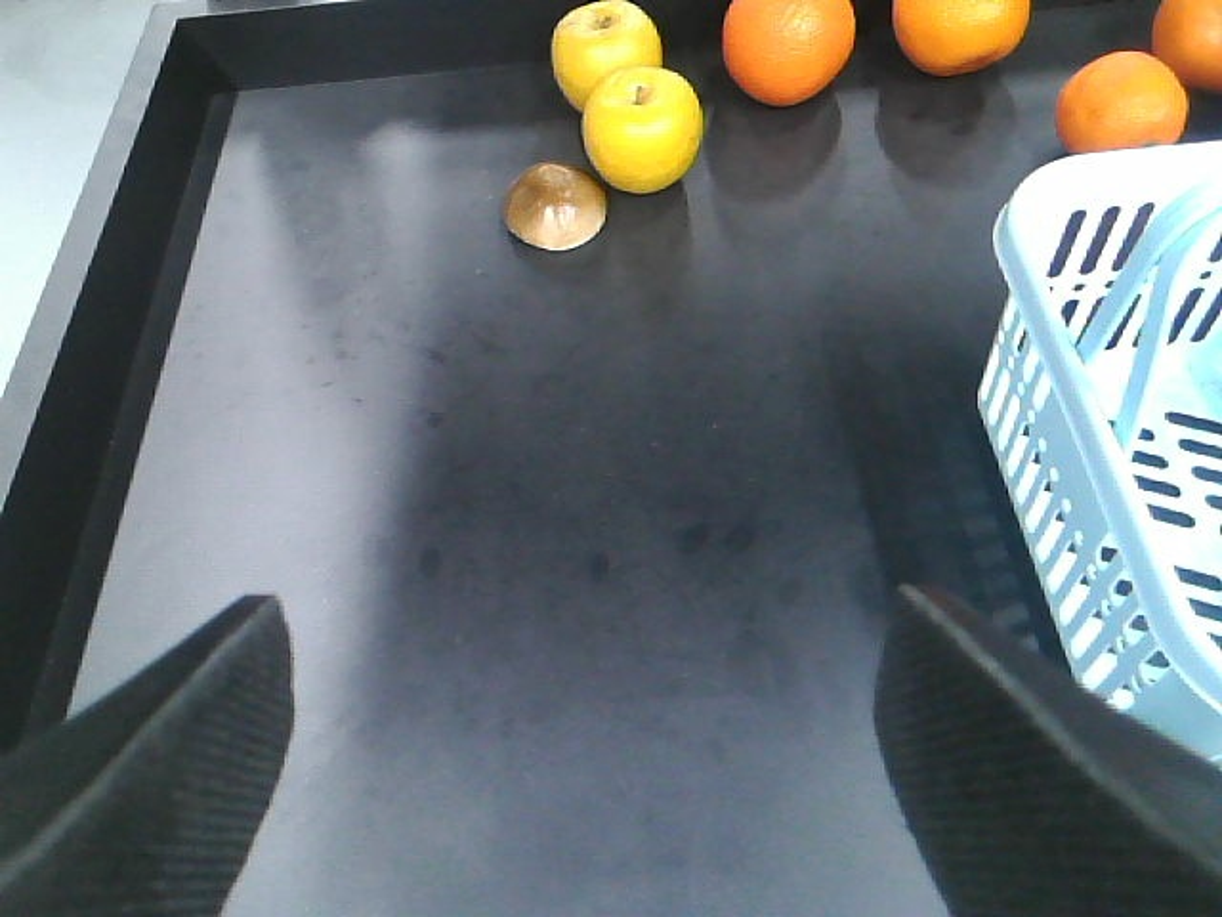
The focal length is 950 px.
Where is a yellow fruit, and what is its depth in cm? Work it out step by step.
Pixel: (642, 123)
Edges: (642, 67), (642, 193)
Size in the image = 193 - 67 = 126 px
Real size ≈ 8.1 cm
Distance = focal length · real size / size in the image = 950 · 8.1 / 126 = 61.1 cm
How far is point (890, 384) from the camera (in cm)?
54.6
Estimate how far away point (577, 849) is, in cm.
41.8
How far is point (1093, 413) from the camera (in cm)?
35.9
